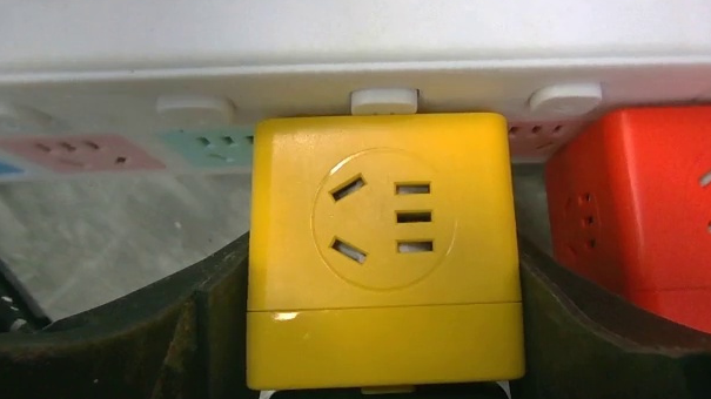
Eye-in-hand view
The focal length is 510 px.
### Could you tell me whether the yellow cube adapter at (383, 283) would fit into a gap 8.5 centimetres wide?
yep

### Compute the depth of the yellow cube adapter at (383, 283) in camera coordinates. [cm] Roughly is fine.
around 11 centimetres

